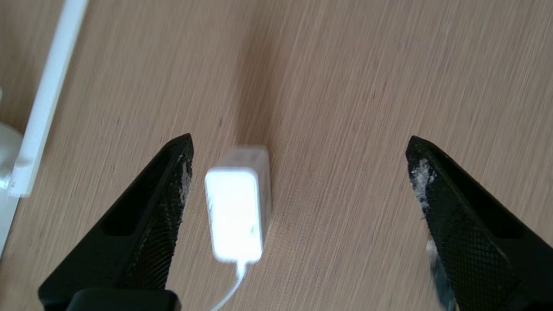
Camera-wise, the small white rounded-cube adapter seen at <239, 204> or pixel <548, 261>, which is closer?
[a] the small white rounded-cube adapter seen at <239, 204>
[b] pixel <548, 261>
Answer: b
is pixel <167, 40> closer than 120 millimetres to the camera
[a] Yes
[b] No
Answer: b
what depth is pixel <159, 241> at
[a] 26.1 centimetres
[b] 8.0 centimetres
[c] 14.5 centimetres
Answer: b
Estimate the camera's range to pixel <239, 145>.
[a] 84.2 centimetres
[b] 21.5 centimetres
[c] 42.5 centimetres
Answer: b
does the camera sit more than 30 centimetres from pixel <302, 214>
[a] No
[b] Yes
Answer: a
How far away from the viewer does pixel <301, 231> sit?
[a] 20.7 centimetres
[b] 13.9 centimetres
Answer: a
